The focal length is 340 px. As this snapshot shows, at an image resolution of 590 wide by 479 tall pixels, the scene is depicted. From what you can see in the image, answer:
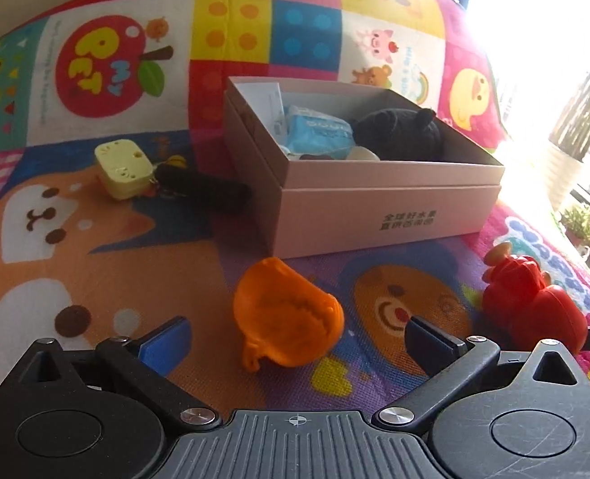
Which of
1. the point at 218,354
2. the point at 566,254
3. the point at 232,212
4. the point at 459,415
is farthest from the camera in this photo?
the point at 566,254

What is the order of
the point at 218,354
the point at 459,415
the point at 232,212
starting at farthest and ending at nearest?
the point at 232,212
the point at 218,354
the point at 459,415

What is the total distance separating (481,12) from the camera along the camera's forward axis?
6.134 ft

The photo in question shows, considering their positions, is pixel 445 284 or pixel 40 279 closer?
pixel 40 279

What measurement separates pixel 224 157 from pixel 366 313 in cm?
20.2

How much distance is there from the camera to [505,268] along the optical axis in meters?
0.185

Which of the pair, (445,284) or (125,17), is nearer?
(445,284)

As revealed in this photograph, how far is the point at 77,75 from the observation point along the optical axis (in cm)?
29.2

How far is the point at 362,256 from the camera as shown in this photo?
0.745ft

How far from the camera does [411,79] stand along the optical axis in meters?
0.459

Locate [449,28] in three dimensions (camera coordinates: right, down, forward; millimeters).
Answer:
(266, -362, 451)

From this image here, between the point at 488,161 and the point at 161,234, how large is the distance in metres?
0.266

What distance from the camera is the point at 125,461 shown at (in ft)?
0.146

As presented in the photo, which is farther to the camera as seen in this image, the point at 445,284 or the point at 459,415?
the point at 445,284

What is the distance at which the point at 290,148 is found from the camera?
0.253 meters

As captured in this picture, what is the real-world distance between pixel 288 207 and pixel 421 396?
133 mm

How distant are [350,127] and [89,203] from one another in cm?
23.7

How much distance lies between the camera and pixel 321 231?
0.205 metres

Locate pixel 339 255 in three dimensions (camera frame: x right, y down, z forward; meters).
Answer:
(0.030, 0.011, 0.224)

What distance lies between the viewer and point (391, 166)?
0.631ft

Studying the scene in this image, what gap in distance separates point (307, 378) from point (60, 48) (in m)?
0.423

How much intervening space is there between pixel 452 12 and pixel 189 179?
0.556 meters

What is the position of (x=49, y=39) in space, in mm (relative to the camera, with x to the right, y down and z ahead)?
(-295, -239, 269)
